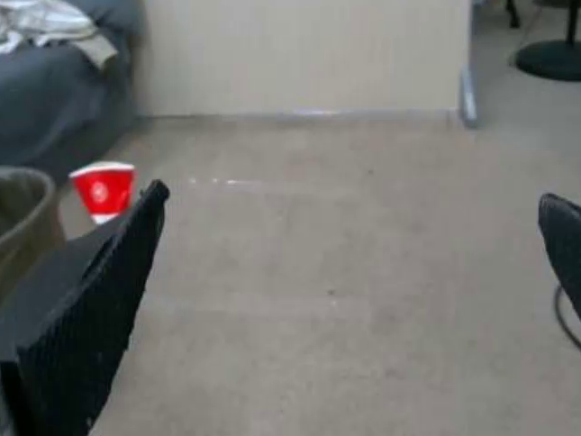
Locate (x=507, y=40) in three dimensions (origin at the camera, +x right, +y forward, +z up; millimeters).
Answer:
(1066, 2084, 656)

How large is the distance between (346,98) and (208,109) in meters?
0.509

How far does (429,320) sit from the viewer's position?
0.745 metres

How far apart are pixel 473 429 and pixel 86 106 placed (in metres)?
1.241

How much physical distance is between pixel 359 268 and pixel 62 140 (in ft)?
2.981

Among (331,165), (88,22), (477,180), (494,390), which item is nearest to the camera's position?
(494,390)

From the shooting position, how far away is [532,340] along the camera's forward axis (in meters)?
0.673

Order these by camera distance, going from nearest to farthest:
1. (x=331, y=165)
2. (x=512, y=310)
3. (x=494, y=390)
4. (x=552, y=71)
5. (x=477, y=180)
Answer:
(x=494, y=390) < (x=512, y=310) < (x=477, y=180) < (x=331, y=165) < (x=552, y=71)

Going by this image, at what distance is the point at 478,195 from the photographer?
40.72 inches

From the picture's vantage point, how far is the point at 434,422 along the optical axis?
0.595 metres

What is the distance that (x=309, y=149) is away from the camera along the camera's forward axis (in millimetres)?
1341

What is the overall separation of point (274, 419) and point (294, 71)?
1077mm

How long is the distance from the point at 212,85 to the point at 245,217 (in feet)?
2.152

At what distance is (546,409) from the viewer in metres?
0.579

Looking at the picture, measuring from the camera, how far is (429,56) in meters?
1.419

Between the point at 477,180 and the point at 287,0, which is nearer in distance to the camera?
the point at 477,180

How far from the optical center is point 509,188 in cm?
104.0

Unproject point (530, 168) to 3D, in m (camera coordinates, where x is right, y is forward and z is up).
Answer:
(0.626, 1.106, 0.098)

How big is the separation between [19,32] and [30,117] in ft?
0.871

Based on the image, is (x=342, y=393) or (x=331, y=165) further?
(x=331, y=165)

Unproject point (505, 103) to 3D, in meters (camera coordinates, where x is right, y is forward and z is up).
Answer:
(0.740, 1.462, 0.297)

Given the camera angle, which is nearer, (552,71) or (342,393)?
(342,393)

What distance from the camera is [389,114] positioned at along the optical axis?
148.1 centimetres
